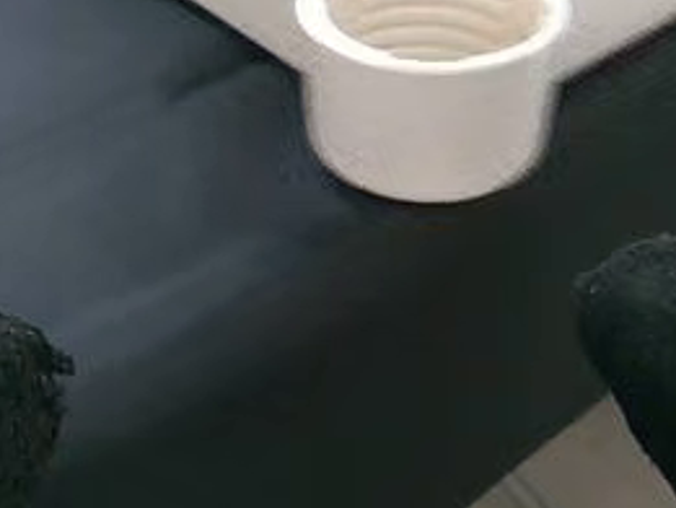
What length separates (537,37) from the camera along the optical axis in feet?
0.648

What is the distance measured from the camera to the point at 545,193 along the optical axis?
23.4cm

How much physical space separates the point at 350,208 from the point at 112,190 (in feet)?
0.181

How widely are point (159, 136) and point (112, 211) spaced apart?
0.027 metres

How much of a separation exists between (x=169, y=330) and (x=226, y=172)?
48 mm

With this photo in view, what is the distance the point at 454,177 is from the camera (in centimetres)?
21.5

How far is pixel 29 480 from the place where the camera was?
0.096 meters

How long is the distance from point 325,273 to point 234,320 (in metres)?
0.021

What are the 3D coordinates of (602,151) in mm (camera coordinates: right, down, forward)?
(60, -23, 241)

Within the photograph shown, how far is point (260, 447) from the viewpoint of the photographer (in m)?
0.211

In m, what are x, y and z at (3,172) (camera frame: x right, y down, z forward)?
(-0.079, -0.019, 0.244)

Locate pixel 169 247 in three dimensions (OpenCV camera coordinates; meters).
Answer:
(-0.036, -0.001, 0.222)

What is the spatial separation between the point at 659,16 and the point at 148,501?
6.46 inches

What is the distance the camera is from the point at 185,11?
0.950 ft

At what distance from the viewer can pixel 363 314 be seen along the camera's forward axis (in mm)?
212

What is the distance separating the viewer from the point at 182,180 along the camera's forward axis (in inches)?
9.34

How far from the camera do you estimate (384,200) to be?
0.742ft
